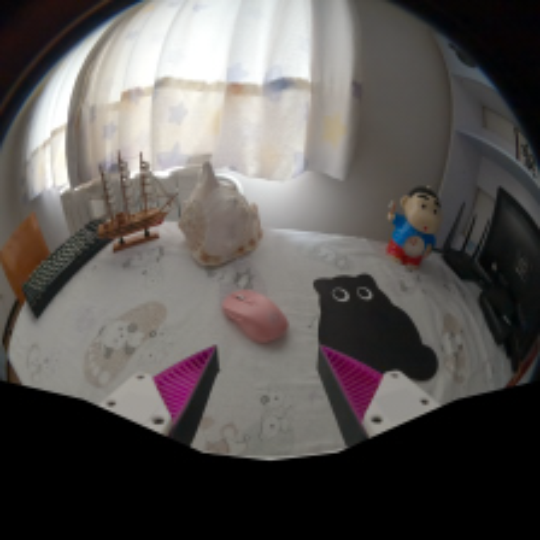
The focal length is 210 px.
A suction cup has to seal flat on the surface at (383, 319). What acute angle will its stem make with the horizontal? 90°
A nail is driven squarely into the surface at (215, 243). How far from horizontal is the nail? 13°
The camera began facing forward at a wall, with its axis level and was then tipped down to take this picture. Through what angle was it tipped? 40°
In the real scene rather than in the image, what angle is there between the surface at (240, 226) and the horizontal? 87°
